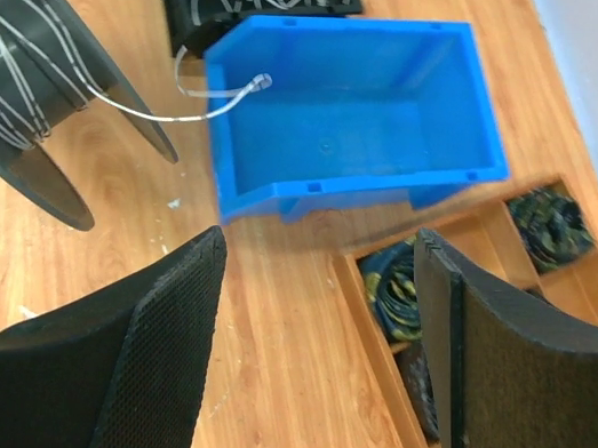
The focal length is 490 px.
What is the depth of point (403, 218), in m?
0.503
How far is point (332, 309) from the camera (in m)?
0.457
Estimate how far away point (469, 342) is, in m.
0.084
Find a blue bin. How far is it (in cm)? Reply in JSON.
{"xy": [367, 133], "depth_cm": 51.9}
